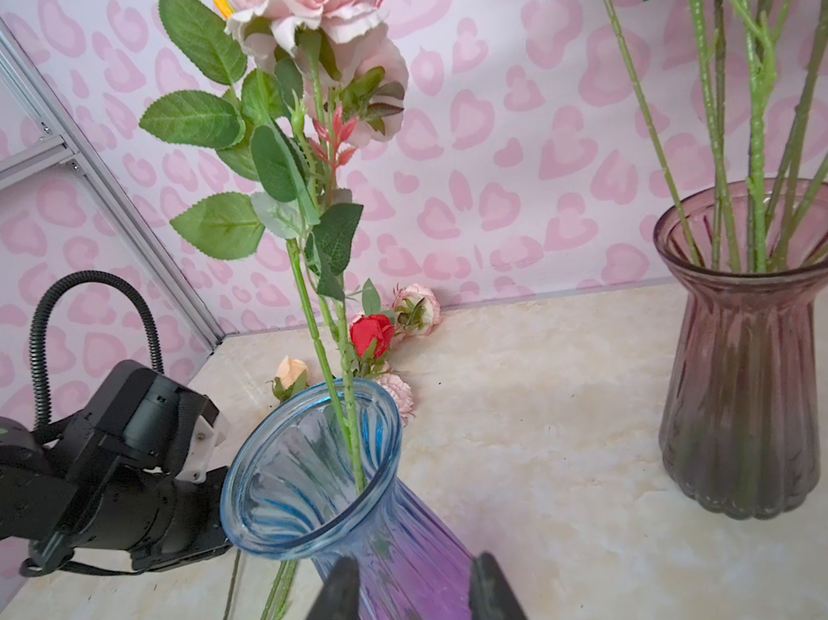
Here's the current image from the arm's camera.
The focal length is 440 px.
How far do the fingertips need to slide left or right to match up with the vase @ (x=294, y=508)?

left by 6.3 cm

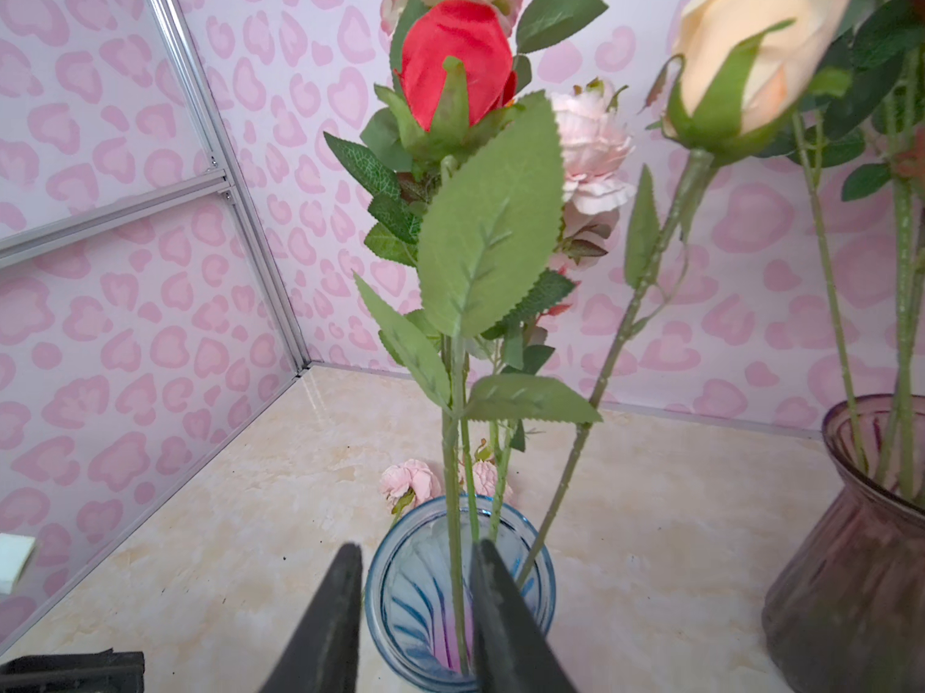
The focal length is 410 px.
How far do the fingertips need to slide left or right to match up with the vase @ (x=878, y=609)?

right by 28.3 cm

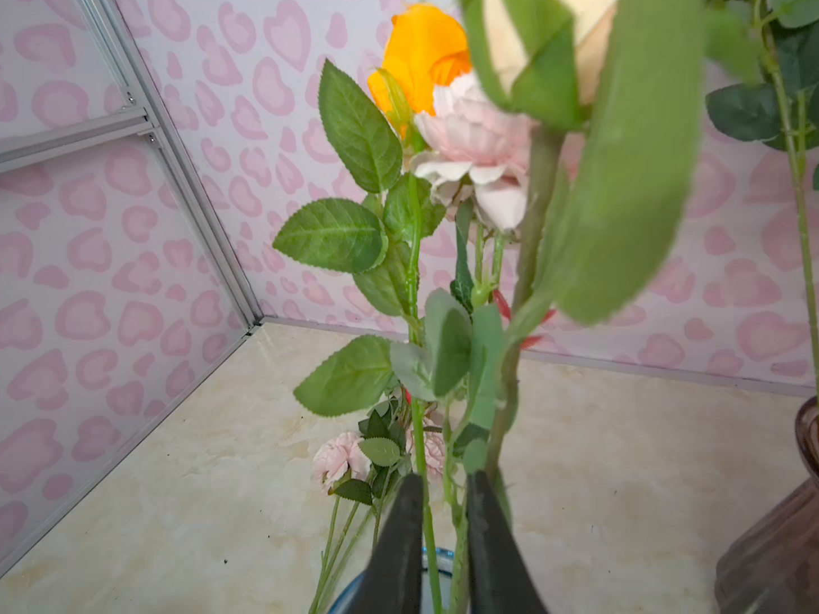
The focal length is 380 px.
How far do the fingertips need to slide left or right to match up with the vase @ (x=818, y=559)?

right by 22.8 cm

